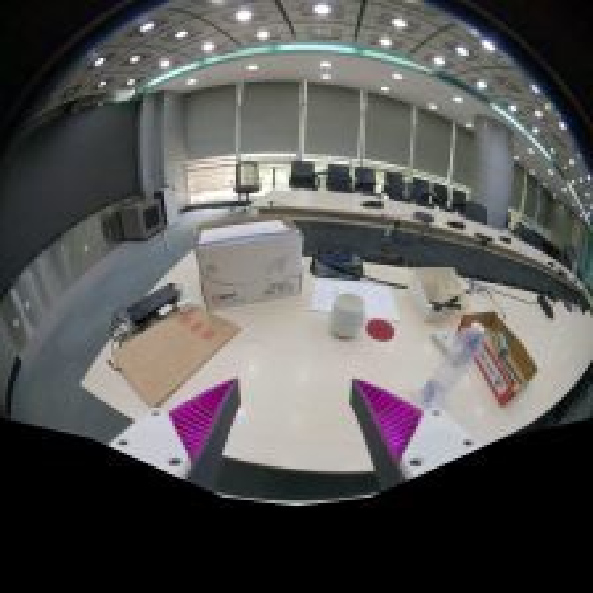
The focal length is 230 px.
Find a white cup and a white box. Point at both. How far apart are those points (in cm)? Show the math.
White cup: pixel (348, 316), depth ≈ 58.0 cm
White box: pixel (250, 260), depth ≈ 65.1 cm
Offset across the image ≈ 30.6 cm
Depth offset = 65.1 − 58.0 = 7.1 cm
Straight-line distance = √(offset across the image² + depth offset²) = √(30.6² + 7.1²) = 31.4 cm
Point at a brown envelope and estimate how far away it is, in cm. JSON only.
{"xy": [176, 350], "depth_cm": 55.3}
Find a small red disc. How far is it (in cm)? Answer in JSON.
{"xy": [382, 332], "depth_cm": 65.2}
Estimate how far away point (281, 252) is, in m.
0.670
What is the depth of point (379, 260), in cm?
203.9
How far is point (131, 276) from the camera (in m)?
2.264
